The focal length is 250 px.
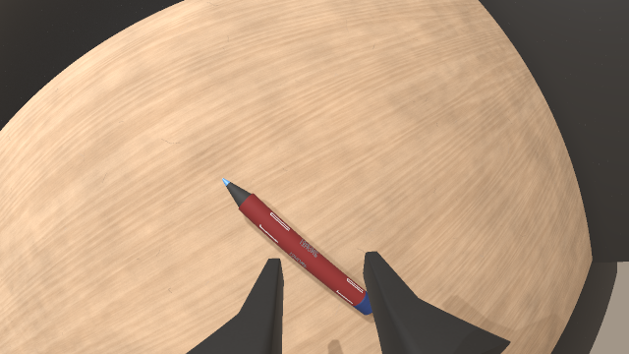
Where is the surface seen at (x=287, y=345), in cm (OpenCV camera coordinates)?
(-2.0, 12.8, 16.0)

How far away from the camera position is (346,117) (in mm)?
206

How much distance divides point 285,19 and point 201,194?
182mm

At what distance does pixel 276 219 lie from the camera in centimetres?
16.4

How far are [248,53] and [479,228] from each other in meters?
0.281

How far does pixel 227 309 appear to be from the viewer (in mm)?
157

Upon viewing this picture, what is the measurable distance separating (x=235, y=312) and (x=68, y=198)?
17.1cm

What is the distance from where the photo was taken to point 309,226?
0.597 feet

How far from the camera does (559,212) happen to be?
0.270 m

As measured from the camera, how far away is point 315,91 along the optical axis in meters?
0.204

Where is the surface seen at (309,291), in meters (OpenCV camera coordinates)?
(-0.004, 0.084, 0.173)

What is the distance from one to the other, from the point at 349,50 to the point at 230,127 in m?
0.135

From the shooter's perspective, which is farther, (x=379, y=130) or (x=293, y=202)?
(x=379, y=130)

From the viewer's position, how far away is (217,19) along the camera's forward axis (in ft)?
0.651

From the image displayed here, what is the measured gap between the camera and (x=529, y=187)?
253 mm

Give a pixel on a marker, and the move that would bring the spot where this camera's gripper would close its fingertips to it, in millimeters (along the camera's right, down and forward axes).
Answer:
[299, 248], offset (-14, 8, 58)

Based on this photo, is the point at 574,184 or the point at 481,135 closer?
the point at 481,135

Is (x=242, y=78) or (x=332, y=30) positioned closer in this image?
(x=242, y=78)
